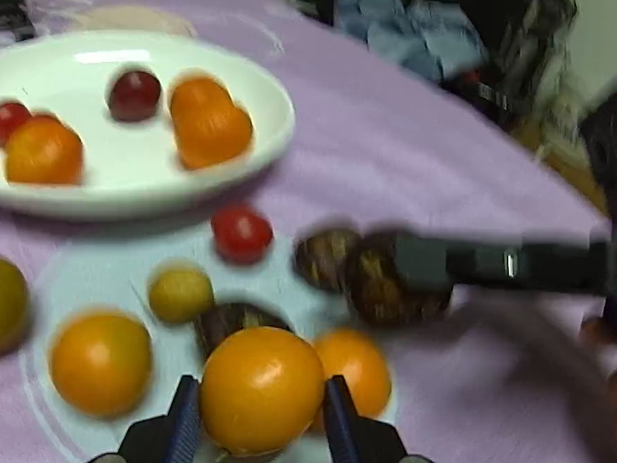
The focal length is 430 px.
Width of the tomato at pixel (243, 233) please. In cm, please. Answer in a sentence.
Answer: I'd say 2.8 centimetres.
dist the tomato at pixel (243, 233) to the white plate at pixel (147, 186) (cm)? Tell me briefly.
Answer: About 5.0 centimetres.
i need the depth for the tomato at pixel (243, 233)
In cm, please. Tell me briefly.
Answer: 19.7 centimetres.
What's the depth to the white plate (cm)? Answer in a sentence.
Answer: It's about 17.7 centimetres away.
